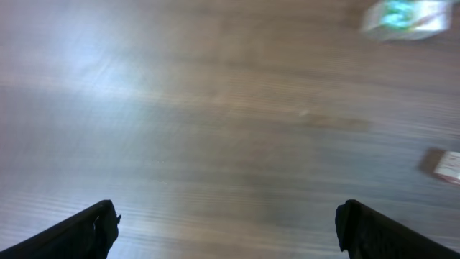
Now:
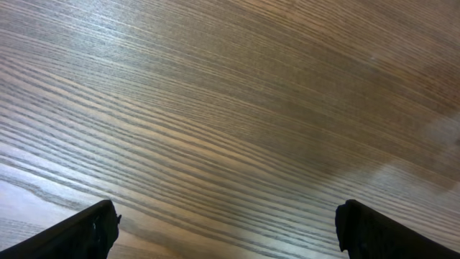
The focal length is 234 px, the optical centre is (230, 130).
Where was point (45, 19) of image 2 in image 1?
[23, 158]
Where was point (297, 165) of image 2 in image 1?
[258, 225]
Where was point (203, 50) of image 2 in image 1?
[147, 149]
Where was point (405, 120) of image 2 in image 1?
[353, 161]
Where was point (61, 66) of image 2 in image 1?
[40, 190]
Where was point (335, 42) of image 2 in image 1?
[261, 111]
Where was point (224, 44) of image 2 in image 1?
[163, 139]
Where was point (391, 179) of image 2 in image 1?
hidden
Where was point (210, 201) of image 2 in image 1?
out of view
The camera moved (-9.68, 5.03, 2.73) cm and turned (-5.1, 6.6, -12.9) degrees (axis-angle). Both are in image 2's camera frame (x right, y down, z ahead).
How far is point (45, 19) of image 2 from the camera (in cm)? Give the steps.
Match in image 1: (23, 158)
Lens distortion: small
Without the rotation = (23, 158) rotated by (5.1, -6.6, 12.9) degrees = (-30, 83)
Disparity in x = -30 - 45 = -75 px
Pixels from centre = -30 - 230 = -260 px
Depth = (focal length * move right - pixels from centre * move ahead) / disparity = (234 * (-9.68) - (-260) * 2.73) / (-75) = (-2265.12 - (-709.8)) / (-75) = -1555.32 / (-75) = 20.7 cm
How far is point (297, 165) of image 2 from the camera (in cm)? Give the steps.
Match in image 1: (258, 225)
Lens distortion: small
Without the rotation = (258, 225) rotated by (5.1, -6.6, 12.9) degrees = (212, 202)
Disparity in x = 212 - 297 = -85 px
Pixels from centre = 212 - 230 = -18 px
Depth = (focal length * move right - pixels from centre * move ahead) / disparity = (234 * (-9.68) - (-18) * 2.73) / (-85) = (-2265.12 - (-49.14)) / (-85) = -2215.98 / (-85) = 26.1 cm
